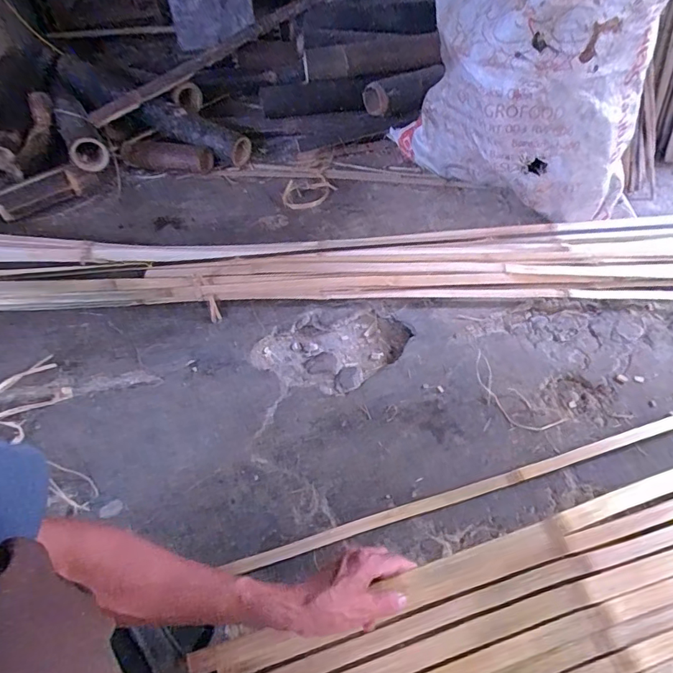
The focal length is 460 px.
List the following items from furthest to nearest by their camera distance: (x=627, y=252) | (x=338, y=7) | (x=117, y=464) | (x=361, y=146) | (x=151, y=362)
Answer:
(x=338, y=7)
(x=361, y=146)
(x=627, y=252)
(x=151, y=362)
(x=117, y=464)

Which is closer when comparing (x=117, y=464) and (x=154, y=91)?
(x=117, y=464)

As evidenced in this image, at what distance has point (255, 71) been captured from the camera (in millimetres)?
1273

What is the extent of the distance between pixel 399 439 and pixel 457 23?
28.71 inches

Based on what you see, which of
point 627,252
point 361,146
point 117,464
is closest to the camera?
point 117,464

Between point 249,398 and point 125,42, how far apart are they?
1.69 meters

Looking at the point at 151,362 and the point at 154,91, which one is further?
the point at 154,91

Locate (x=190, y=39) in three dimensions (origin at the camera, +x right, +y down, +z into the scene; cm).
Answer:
(-51.0, -103.8, 162.5)

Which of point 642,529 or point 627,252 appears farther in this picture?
point 627,252

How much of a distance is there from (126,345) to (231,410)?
24.3 centimetres

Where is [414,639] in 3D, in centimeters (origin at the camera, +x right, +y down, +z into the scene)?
(8.9, 34.5, 53.0)

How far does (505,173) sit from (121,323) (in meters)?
0.78

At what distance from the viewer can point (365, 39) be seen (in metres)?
1.24

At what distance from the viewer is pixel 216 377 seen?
76.1cm

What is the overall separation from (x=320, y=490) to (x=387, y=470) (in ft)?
0.33

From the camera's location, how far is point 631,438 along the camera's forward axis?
0.67 metres

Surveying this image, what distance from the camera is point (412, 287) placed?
33.61 inches

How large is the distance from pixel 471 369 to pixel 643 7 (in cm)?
59.4

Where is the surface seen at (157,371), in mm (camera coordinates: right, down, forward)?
(-298, 57, 774)

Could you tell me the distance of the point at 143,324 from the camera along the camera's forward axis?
0.84 m

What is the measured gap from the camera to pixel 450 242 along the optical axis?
2.996ft

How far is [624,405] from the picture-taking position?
710mm

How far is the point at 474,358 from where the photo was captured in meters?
0.77
